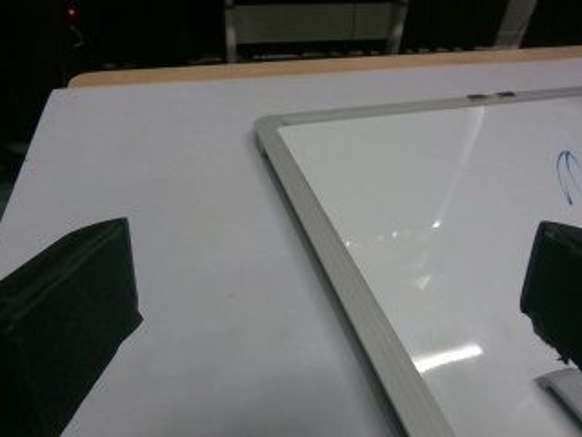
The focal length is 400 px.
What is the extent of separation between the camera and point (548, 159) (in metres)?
0.295

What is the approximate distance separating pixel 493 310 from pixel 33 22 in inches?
56.12

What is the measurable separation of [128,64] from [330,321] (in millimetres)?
1838

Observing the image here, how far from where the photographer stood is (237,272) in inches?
8.30

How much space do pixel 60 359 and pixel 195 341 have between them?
4.72 inches

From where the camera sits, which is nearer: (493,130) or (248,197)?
(248,197)

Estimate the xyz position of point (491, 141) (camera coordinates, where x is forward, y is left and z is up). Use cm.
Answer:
(31.1, -15.9, 6.1)

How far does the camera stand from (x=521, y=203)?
0.252 meters

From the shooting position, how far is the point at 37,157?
283 mm

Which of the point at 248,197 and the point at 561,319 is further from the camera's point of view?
the point at 248,197

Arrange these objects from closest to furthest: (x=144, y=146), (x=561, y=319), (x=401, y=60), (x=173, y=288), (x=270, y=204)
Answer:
(x=561, y=319) → (x=173, y=288) → (x=270, y=204) → (x=144, y=146) → (x=401, y=60)

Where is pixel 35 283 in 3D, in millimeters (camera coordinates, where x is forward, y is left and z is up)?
(62, 41, -10)

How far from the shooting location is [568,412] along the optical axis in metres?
0.154

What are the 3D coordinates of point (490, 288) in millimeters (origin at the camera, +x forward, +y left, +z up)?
(199, -101, -35)

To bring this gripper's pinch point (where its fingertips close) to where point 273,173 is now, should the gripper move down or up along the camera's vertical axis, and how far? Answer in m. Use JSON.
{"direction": "up", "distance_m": 0.038}

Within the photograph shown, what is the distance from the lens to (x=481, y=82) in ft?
1.394

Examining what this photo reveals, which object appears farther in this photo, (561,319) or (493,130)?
(493,130)

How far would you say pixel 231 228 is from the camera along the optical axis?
23.6cm

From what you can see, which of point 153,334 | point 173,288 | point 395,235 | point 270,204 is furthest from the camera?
point 270,204

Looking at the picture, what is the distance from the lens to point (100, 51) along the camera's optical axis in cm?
169.1

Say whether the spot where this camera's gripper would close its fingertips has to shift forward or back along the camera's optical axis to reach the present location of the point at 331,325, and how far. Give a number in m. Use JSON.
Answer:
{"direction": "forward", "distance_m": 0.076}

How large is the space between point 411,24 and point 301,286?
231.6 cm

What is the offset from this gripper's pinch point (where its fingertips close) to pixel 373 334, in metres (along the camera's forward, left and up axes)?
(0.060, -0.026, -0.044)

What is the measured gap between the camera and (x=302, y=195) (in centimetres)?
24.4

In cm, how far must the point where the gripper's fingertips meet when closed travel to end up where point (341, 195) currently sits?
14.1

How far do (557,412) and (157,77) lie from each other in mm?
455

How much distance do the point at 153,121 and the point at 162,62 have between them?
4.845 feet
